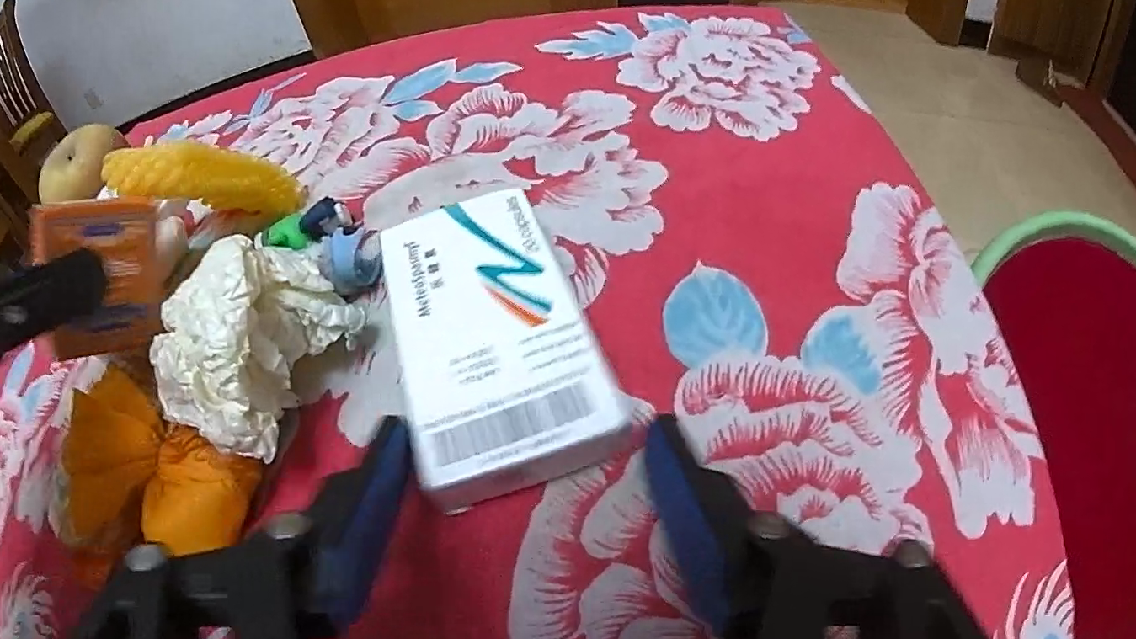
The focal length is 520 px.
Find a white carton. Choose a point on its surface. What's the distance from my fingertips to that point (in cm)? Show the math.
Where the fingertips would meet: at (529, 438), depth ≈ 12.9 cm
White carton: at (512, 392), depth ≈ 12.0 cm
Ahead = object depth − fingertip depth = 12.0 − 12.9 = -0.9 cm
Right of the fingertips ≈ -0.4 cm
Down from the fingertips ≈ -1.4 cm
Distance = √(ahead² + right² + down²) = √((-0.9)² + (-0.4)² + (-1.4)²) = 1.7 cm
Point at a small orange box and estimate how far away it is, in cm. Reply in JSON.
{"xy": [114, 229], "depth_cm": 12.1}
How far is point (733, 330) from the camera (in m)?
0.142
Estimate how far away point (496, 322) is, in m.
0.133
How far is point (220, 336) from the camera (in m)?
0.110
